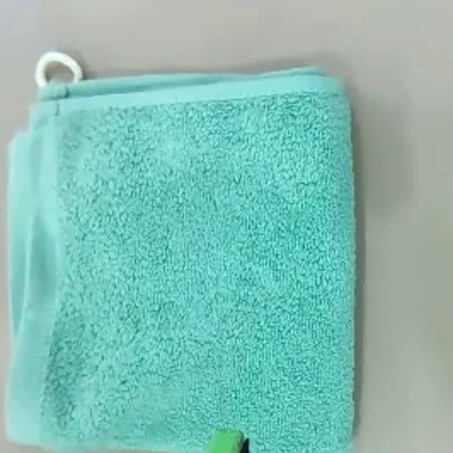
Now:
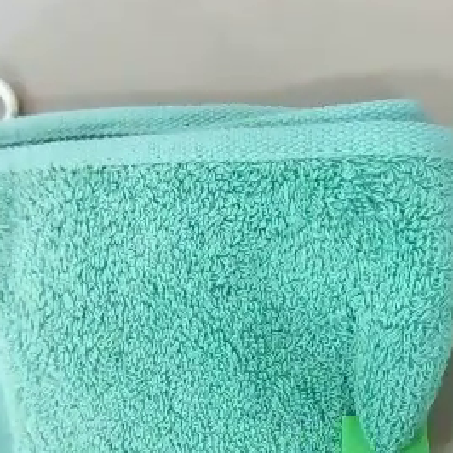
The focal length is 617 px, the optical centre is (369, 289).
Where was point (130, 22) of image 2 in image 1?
[156, 21]
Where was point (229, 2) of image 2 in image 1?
[217, 9]
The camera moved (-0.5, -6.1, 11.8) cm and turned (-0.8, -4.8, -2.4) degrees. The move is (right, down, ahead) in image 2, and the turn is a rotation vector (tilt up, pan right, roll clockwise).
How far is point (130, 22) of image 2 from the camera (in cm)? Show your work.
In image 1: (156, 21)
Lens distortion: too large to triangulate
Depth by eye ≈ 16.5 cm
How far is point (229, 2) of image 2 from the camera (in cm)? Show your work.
In image 1: (217, 9)
Lens distortion: too large to triangulate
Depth by eye ≈ 15.8 cm
